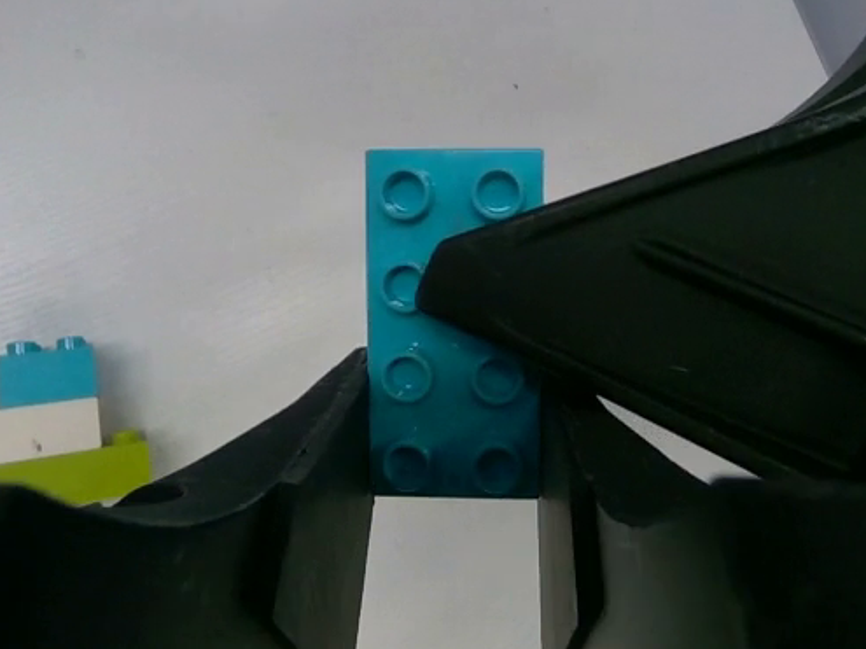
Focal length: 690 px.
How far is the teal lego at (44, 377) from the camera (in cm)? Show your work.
True span ≈ 2.0 cm
Edges: (41, 347), (48, 401)
Apparent span = sqrt((48 - 41)^2 + (401 - 347)^2) = 54 px
Depth = focal length * true span / apparent span = 690 * 2.0 / 54 = 25.6 cm
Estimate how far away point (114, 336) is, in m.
0.29
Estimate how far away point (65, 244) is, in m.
0.28
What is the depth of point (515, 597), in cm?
34.8
